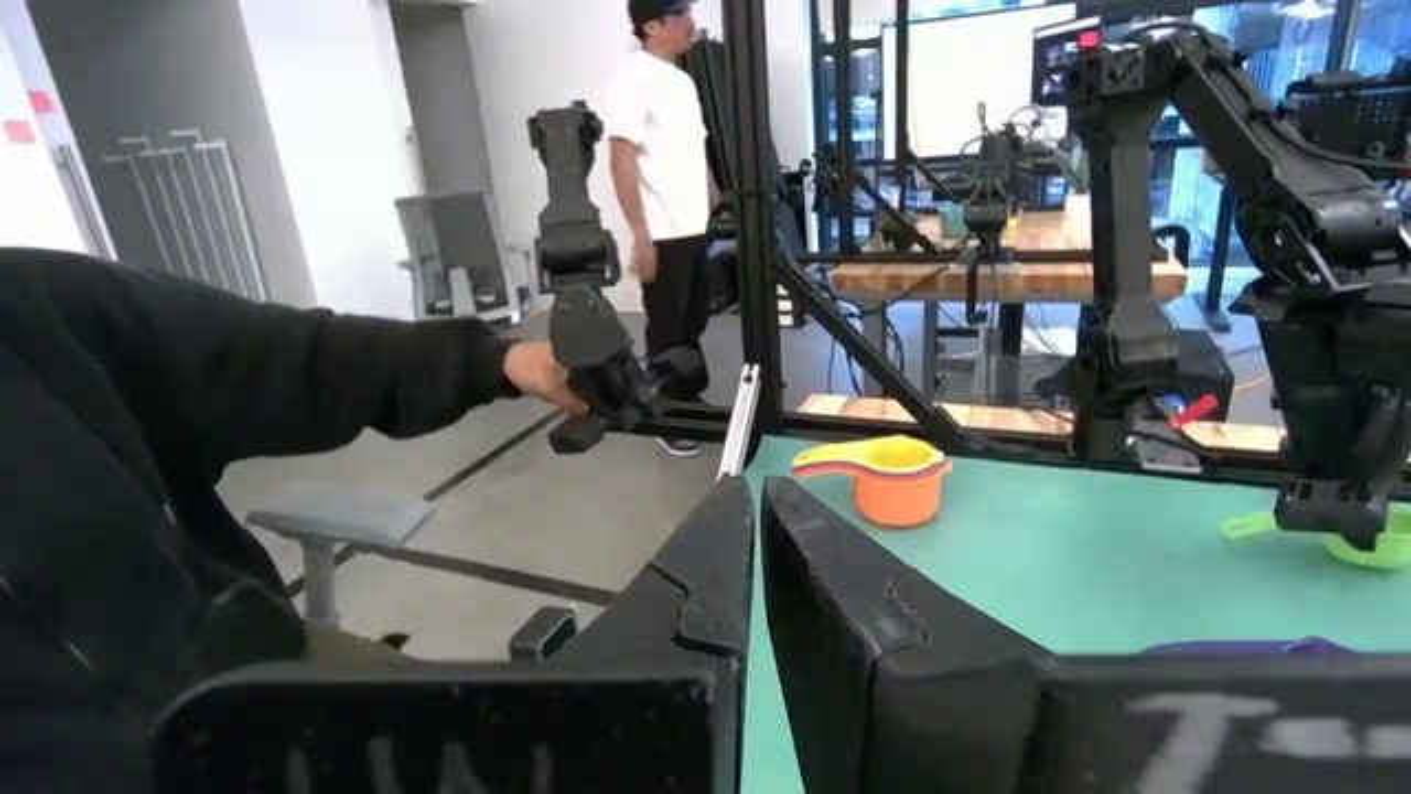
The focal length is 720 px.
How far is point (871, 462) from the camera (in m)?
0.693
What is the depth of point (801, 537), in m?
0.083
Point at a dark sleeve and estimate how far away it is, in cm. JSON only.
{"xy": [267, 378], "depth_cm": 55.6}
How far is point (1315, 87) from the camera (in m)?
3.210
